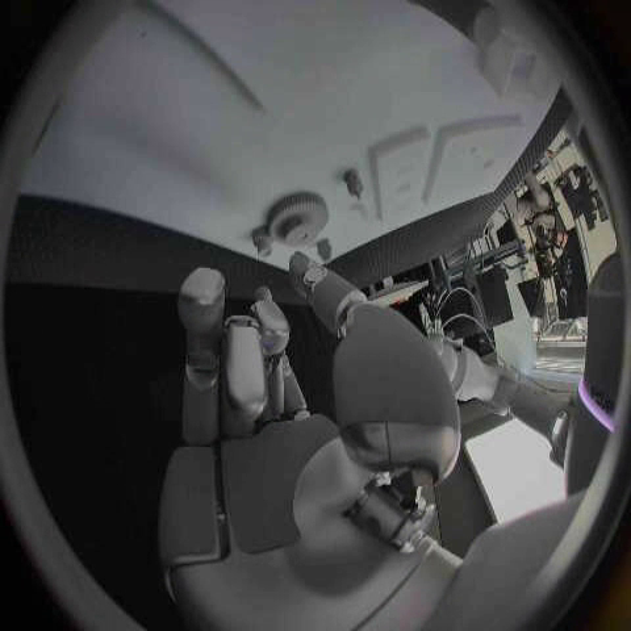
Q: Quick sanity check: the gear located at (299, 216) more than 20 cm out from the camera? Return a boolean.
A: false
Q: Quick one: depth of the point at (346, 145)? Roughly is fine. Tell me briefly.
A: The point at (346, 145) sits about 11 cm away.
Q: Which one is closer to the lens, the point at (285, 162) or the point at (402, 225), in this image? Tell me briefly.
A: That would be the point at (285, 162).
Q: Which one is closer to the lens, the point at (388, 295) or the point at (270, 121), in this image? Tell me briefly.
A: The point at (270, 121) is nearer the lens.
Q: Can you tell how far the point at (254, 237) is from the camera? Roughly is fine. Tell me briefly.
A: I'd say 17 cm.
Q: Estimate, in the real 3D scene, the distance from the point at (388, 295) to the point at (270, 121). Roughly is fine. Tell me briefly.
A: Roughly 130 cm.
Q: Distance of the point at (343, 193) from the lens? Roughly is fine. Tell me briefly.
A: It's 16 cm away.
Q: Find the distance between the point at (254, 237) and the gear located at (299, 216). Roughly is fine. Tell me briefly.
A: About 5 cm apart.
